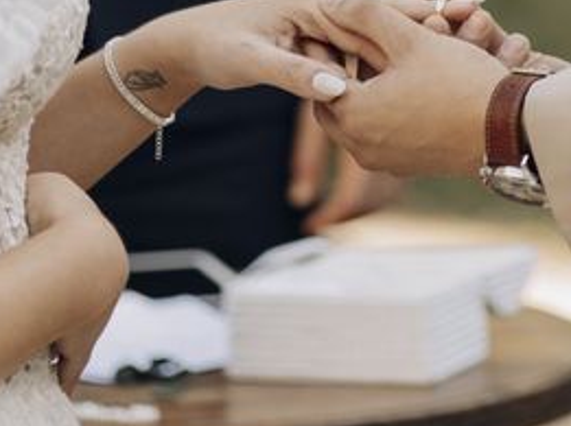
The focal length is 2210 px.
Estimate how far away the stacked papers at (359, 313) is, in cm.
264.8
